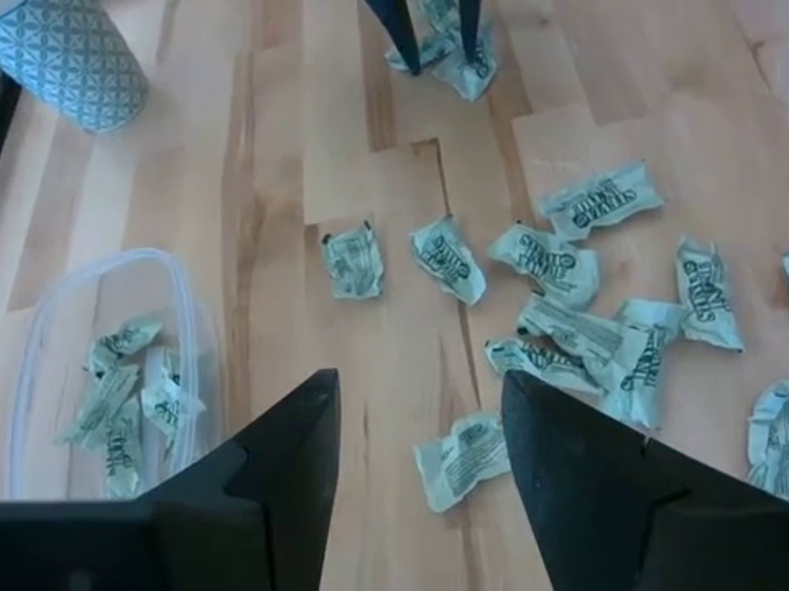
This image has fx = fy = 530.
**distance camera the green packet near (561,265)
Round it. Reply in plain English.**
The z-distance from the camera to the green packet near (561,265) is 26 cm.

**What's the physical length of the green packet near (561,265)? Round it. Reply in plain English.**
At full length, the green packet near (561,265) measures close to 5 cm.

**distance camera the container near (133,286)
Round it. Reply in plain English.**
The range from the camera to the container near (133,286) is 34 cm.

